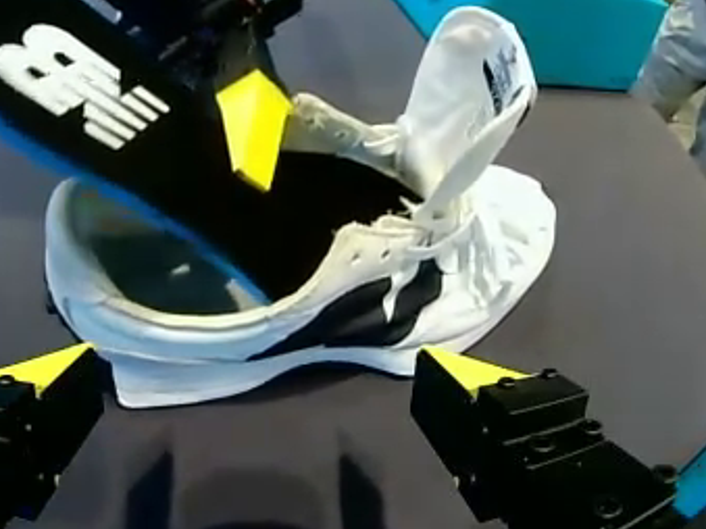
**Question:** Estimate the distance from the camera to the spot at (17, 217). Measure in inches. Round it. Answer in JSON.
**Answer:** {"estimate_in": 10}

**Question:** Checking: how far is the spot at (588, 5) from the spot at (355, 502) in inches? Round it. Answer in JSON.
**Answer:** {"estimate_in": 19}

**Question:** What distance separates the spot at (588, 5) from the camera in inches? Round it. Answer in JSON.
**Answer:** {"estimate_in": 14}

